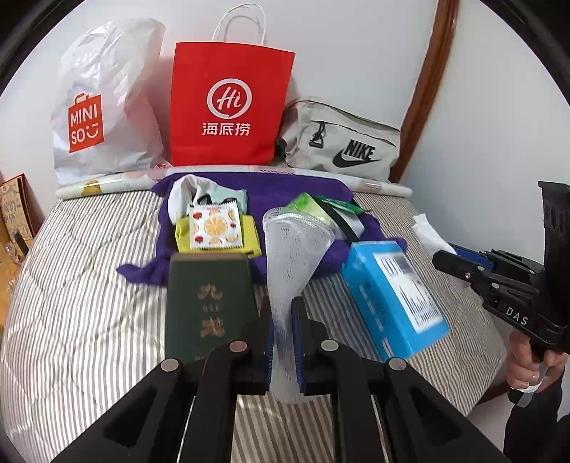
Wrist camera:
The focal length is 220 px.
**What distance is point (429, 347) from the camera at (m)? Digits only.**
0.235

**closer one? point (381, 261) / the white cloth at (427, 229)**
white cloth at (427, 229)

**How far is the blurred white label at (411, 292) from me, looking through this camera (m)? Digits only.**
0.228

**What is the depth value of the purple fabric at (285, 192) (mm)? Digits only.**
413

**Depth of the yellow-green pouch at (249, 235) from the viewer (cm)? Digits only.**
28.0

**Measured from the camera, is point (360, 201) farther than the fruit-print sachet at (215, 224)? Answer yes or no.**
Yes.

